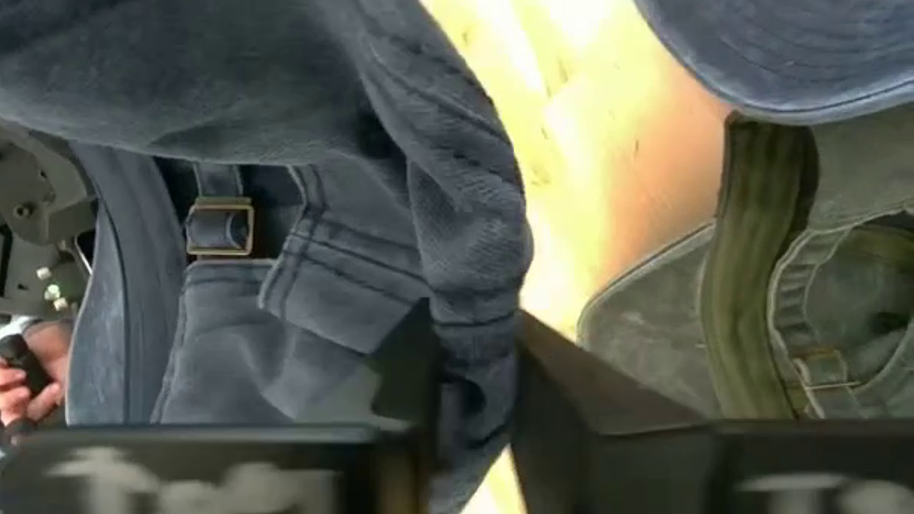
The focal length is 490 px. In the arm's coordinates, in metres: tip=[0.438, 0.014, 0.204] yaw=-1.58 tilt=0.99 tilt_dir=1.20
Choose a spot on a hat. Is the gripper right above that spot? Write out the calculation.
Hat: pixel (790, 38)
Where the gripper would land: (782, 275)
Error right in the image ≈ 0.016 m
Error up in the image ≈ 0.083 m
Image right, in the arm's axes = (cos(yaw), sin(yaw)) = (cos(-1.58), sin(-1.58)) = (-0.009, -1.000)
Image up, in the arm's axes = (-sin(yaw), cos(yaw)) = (1.000, -0.009)
Move = error right × image right + error up × image up = 0.016 × (-0.009, -1.000) + 0.083 × (1.000, -0.009) = (0.083, -0.017) m
New position = tip + move = (0.438, 0.014) + (0.083, -0.017) = (0.521, -0.003) m
Distance to move = √(0.083² + (-0.017)²) = 0.085 m
Lined up (within 0.02 m)? 0.085 ≥ 0.02, so no
